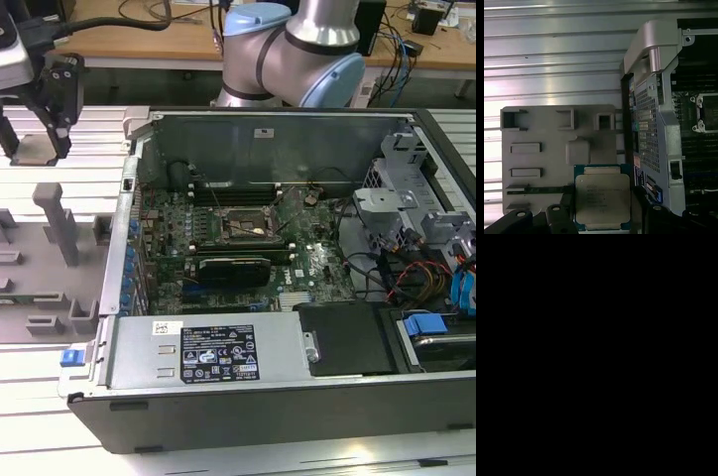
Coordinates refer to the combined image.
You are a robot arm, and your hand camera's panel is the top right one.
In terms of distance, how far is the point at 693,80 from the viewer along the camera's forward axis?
375 mm

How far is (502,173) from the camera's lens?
35.0cm

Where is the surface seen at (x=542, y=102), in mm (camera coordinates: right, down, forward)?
(-113, -27, 369)

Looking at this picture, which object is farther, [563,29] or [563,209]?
[563,29]

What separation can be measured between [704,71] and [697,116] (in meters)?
0.09

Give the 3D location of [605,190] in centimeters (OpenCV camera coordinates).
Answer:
(0.3, 5.6, 14.5)

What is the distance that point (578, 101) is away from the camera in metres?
0.37

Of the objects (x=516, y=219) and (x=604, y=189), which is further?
(x=604, y=189)

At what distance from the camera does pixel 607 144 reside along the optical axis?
37.0 centimetres

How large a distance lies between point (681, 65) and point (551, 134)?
27.9cm

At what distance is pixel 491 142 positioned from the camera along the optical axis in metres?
0.36

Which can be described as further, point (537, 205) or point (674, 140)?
point (537, 205)

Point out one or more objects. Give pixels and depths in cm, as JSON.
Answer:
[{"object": "cpu", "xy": [602, 197], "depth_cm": 14.4}, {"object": "slatted metal table", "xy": [533, 58], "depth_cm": 37.3}, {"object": "grey fixture", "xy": [543, 161], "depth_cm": 35.8}]

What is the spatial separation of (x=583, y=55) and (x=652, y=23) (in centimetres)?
18.7

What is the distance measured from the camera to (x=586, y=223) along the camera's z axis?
0.469 ft

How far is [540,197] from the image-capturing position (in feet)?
1.16

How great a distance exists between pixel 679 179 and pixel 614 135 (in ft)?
0.57

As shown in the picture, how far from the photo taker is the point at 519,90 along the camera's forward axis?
0.37m
